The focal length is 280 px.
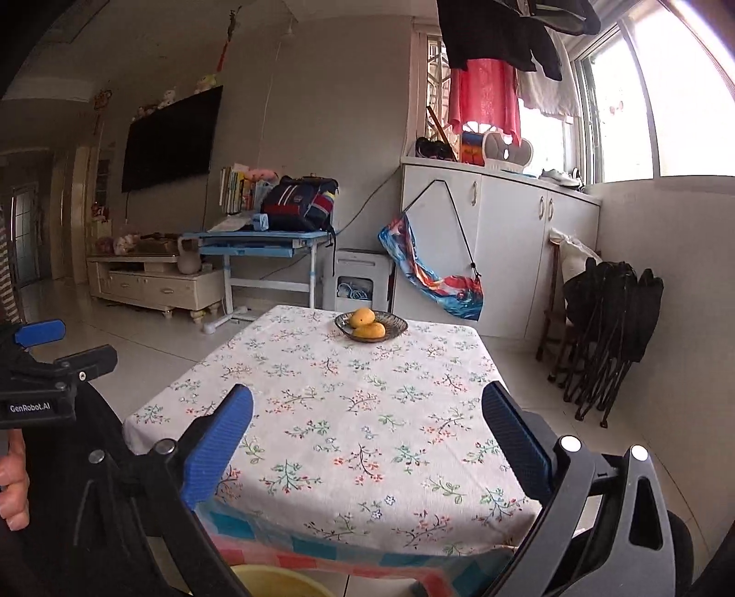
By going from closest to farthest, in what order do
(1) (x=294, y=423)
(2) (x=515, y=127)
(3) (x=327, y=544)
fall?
(3) (x=327, y=544) → (1) (x=294, y=423) → (2) (x=515, y=127)

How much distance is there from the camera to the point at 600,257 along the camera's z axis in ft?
3.82

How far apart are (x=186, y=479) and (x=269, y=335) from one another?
1.627ft

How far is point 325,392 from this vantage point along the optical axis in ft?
1.23

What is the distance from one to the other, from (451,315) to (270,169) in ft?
4.61

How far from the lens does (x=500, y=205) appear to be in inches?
49.39

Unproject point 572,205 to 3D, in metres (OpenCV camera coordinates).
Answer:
(1.123, -0.567, 1.176)

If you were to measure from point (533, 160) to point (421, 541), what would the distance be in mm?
1984

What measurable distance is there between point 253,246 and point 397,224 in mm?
706

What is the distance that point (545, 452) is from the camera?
6.1 centimetres

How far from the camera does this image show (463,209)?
1.29 meters

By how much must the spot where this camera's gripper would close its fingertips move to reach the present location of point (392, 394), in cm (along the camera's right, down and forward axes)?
(3.4, 8.3, 25.0)

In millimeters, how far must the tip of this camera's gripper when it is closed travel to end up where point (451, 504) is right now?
169

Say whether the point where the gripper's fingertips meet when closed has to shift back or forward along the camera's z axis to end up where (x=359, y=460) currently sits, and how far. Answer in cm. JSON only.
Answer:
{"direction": "forward", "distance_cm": 12.6}

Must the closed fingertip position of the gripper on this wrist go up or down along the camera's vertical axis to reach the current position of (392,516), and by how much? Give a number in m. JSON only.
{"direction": "down", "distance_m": 0.141}

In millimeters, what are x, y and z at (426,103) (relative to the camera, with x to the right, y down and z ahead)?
(392, -1349, 1475)

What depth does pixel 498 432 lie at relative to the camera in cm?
8.9

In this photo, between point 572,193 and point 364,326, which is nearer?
point 364,326

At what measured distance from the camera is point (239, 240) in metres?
1.30

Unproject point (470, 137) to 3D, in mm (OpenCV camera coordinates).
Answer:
(647, -1074, 1464)

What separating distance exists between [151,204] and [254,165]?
3.604 ft

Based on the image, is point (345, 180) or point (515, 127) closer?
point (515, 127)

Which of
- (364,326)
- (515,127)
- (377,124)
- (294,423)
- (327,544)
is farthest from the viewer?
(377,124)

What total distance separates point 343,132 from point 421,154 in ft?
1.58

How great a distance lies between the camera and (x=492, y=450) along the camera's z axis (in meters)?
0.26

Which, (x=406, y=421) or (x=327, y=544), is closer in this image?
(x=327, y=544)

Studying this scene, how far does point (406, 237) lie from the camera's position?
133.8 cm
